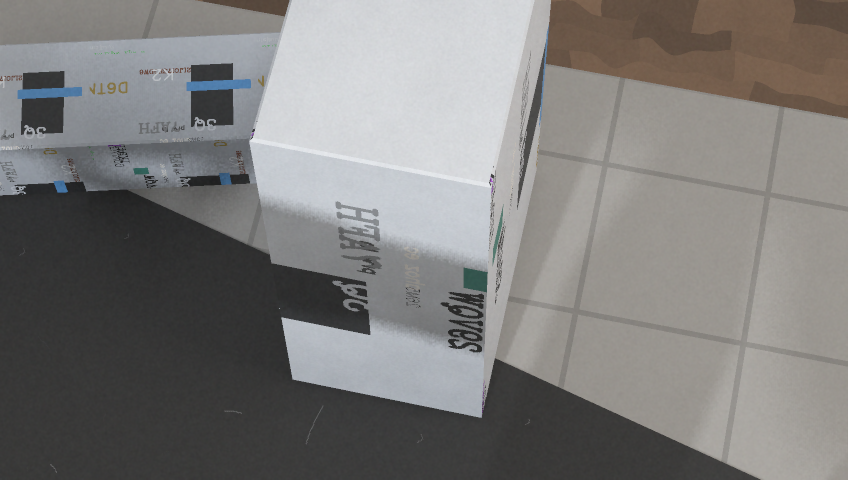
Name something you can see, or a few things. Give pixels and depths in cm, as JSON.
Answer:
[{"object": "box", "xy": [399, 188], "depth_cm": 55.4}]

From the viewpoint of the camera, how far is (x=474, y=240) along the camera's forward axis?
0.573 meters

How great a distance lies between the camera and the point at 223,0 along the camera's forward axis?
1.815 metres

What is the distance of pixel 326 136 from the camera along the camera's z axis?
0.548 metres

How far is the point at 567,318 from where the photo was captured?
712mm

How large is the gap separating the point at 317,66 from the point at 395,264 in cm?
7.0

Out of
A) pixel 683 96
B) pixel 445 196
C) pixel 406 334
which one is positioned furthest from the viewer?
pixel 683 96

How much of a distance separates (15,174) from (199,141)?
0.067 metres

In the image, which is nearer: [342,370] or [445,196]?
[445,196]

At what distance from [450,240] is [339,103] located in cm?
5.2

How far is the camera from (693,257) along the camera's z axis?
2.365ft

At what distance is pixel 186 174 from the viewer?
0.724 m

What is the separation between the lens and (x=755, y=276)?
718 mm

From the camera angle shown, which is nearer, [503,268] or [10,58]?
[503,268]

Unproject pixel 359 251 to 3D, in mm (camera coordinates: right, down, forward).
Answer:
(-18, 3, 596)

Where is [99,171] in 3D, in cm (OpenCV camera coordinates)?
(-11.0, -2.3, 71.9)

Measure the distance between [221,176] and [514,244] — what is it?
108 millimetres

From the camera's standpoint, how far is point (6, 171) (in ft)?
2.349
